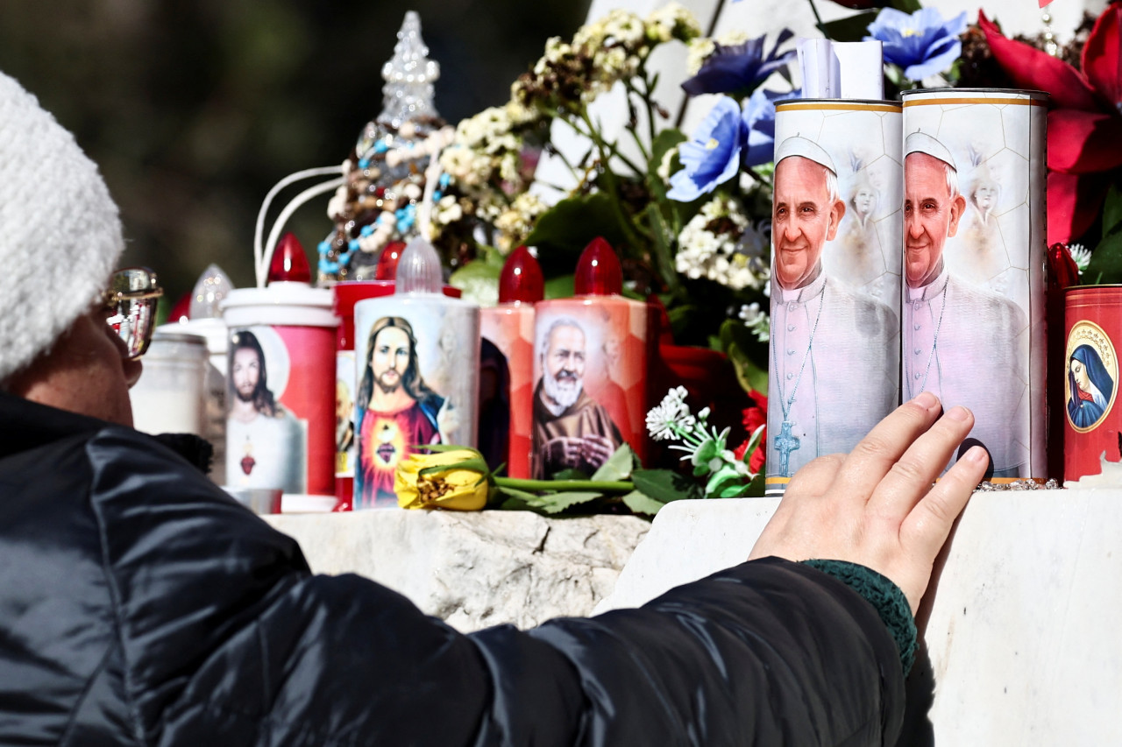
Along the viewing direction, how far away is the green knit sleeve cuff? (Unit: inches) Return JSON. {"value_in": 43.5}
